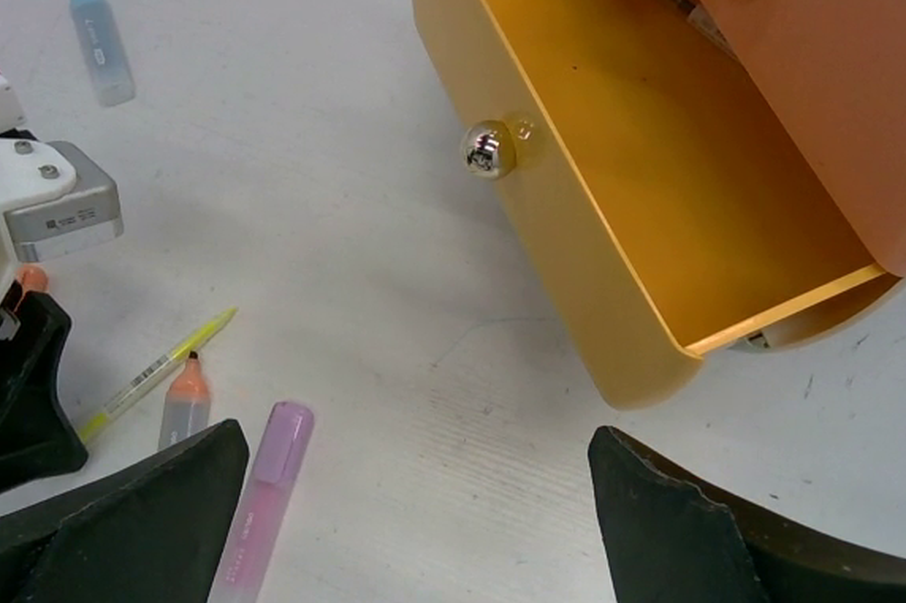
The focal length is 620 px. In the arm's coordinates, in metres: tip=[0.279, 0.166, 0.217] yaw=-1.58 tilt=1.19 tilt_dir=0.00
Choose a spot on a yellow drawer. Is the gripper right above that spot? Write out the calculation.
Yellow drawer: at (680, 228)
Spot straight below the gripper: (437, 509)
Error right in the image ≈ 0.109 m
Error up in the image ≈ 0.114 m
Image right, in the arm's axes = (cos(yaw), sin(yaw)) = (cos(-1.58), sin(-1.58)) = (-0.009, -1.000)
Image up, in the arm's axes = (-sin(yaw), cos(yaw)) = (1.000, -0.009)
Move = error right · image right + error up · image up = 0.109 · (-0.009, -1.000) + 0.114 · (1.000, -0.009) = (0.113, -0.110) m
Target = tip + move = (0.279, 0.166) + (0.113, -0.110) = (0.392, 0.056) m
Distance to move = √(0.113² + (-0.110)²) = 0.158 m
Lined up (within 0.02 m)? 0.158 ≥ 0.02, so no
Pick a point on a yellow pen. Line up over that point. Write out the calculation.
Yellow pen: at (165, 366)
Spot straight below the gripper: (437, 509)
Error right in the image ≈ -0.159 m
Error up in the image ≈ 0.080 m
Image right, in the arm's axes = (cos(yaw), sin(yaw)) = (cos(-1.58), sin(-1.58)) = (-0.009, -1.000)
Image up, in the arm's axes = (-sin(yaw), cos(yaw)) = (1.000, -0.009)
Move = error right · image right + error up · image up = -0.159 · (-0.009, -1.000) + 0.080 · (1.000, -0.009) = (0.081, 0.158) m
Target = tip + move = (0.279, 0.166) + (0.081, 0.158) = (0.360, 0.324) m
Distance to move = √(0.081² + 0.158²) = 0.178 m
Lined up before moving (within 0.02 m)? 0.178 ≥ 0.02, so no
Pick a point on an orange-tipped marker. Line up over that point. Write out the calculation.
Orange-tipped marker: at (186, 402)
Spot straight below the gripper: (437, 509)
Error right in the image ≈ -0.140 m
Error up in the image ≈ 0.056 m
Image right, in the arm's axes = (cos(yaw), sin(yaw)) = (cos(-1.58), sin(-1.58)) = (-0.009, -1.000)
Image up, in the arm's axes = (-sin(yaw), cos(yaw)) = (1.000, -0.009)
Move = error right · image right + error up · image up = -0.140 · (-0.009, -1.000) + 0.056 · (1.000, -0.009) = (0.057, 0.139) m
Target = tip + move = (0.279, 0.166) + (0.057, 0.139) = (0.336, 0.305) m
Distance to move = √(0.057² + 0.139²) = 0.150 m
Lined up before moving (within 0.02 m)? 0.150 ≥ 0.02, so no
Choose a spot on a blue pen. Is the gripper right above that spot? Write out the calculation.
Blue pen: at (110, 70)
Spot straight below the gripper: (437, 509)
Error right in the image ≈ -0.215 m
Error up in the image ≈ 0.275 m
Image right, in the arm's axes = (cos(yaw), sin(yaw)) = (cos(-1.58), sin(-1.58)) = (-0.009, -1.000)
Image up, in the arm's axes = (-sin(yaw), cos(yaw)) = (1.000, -0.009)
Move = error right · image right + error up · image up = -0.215 · (-0.009, -1.000) + 0.275 · (1.000, -0.009) = (0.277, 0.213) m
Target = tip + move = (0.279, 0.166) + (0.277, 0.213) = (0.556, 0.379) m
Distance to move = √(0.277² + 0.213²) = 0.349 m
Lined up (within 0.02 m)? 0.349 ≥ 0.02, so no
